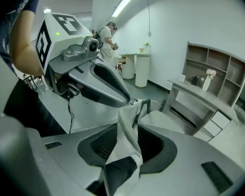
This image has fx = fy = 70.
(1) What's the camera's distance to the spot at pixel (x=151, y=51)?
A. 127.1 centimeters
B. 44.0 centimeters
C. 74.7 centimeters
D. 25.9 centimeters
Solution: A
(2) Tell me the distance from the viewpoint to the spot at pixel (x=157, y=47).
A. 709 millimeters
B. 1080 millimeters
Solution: B
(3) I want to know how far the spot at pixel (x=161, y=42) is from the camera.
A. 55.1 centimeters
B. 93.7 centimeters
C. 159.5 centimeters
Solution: B
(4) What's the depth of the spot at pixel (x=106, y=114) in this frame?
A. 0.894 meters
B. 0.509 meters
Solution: A
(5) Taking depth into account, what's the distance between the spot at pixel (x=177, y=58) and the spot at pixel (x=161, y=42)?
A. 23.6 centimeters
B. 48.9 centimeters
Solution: B
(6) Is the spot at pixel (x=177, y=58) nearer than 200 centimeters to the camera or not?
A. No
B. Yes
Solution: B
